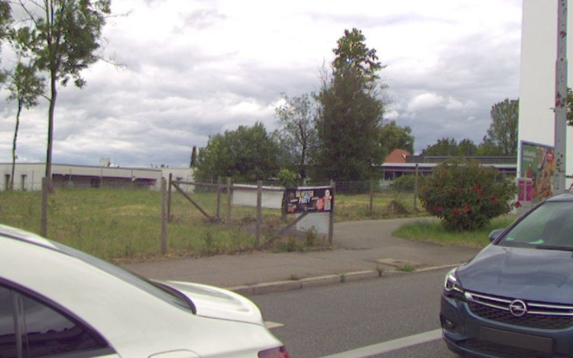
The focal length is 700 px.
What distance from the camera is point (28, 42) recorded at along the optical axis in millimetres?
39261

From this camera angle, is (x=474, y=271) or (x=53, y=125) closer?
(x=474, y=271)

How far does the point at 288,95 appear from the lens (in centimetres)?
6023

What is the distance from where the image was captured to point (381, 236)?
58.5 feet

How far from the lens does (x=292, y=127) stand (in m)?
62.4

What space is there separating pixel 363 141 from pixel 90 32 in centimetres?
3325

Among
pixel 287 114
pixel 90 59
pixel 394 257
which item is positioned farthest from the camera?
pixel 287 114

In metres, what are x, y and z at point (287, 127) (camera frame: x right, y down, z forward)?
(0.00, -4.37, 62.63)

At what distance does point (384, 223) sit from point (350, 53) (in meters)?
45.8

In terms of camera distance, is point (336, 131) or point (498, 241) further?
point (336, 131)

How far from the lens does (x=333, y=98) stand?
60032 millimetres

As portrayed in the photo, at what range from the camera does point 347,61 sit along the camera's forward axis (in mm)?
58676

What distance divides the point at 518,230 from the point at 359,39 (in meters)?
60.9

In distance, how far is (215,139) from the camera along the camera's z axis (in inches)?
2207

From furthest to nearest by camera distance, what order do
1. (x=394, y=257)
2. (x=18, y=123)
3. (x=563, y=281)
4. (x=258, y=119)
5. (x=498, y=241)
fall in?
1. (x=258, y=119)
2. (x=18, y=123)
3. (x=394, y=257)
4. (x=498, y=241)
5. (x=563, y=281)

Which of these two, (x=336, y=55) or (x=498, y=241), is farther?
(x=336, y=55)

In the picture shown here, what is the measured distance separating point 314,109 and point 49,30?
105ft

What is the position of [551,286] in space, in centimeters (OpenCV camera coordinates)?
(189, 76, 542)

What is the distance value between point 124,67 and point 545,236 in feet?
95.9

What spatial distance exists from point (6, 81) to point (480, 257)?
119 feet

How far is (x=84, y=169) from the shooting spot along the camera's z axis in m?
60.1

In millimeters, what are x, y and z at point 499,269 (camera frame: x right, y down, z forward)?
(1652, 691, 5820)

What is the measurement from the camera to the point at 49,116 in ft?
105
